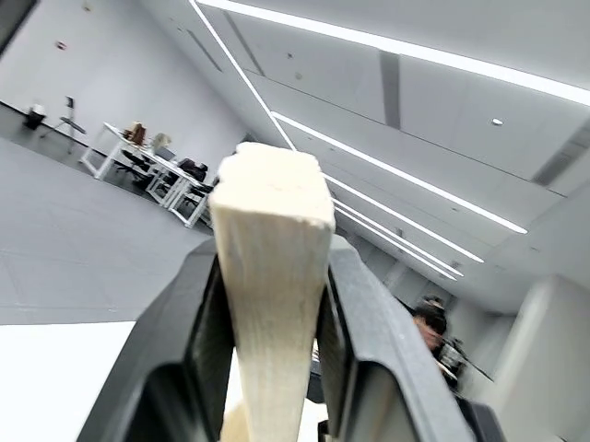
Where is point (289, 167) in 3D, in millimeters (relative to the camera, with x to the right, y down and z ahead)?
(0, -17, 75)

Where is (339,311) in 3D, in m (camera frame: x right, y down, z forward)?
(0.011, 0.018, 0.062)

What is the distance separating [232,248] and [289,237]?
1.4cm

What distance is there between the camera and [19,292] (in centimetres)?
125.2

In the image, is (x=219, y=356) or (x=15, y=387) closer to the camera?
(x=219, y=356)

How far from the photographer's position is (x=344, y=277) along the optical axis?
0.223ft

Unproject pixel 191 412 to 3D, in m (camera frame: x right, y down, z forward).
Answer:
(-0.022, 0.040, 0.062)

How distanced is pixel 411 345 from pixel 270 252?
3.7cm

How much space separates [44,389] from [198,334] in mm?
451

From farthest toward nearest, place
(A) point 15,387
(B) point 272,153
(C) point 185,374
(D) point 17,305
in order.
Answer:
(D) point 17,305
(A) point 15,387
(B) point 272,153
(C) point 185,374

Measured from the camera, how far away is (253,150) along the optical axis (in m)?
0.08

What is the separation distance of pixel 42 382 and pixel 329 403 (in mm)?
464

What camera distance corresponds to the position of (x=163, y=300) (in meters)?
0.06

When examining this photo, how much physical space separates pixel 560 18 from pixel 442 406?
2144 mm

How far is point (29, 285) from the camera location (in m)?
1.33

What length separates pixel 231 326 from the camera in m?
0.08

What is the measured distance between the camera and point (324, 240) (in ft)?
0.20

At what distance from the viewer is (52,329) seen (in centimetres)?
44.0

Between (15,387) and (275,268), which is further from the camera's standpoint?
(15,387)

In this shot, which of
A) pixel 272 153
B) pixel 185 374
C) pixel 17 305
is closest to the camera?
pixel 185 374

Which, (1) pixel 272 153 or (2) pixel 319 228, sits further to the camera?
(1) pixel 272 153

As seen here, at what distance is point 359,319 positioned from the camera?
61mm

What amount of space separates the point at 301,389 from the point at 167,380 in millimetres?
52
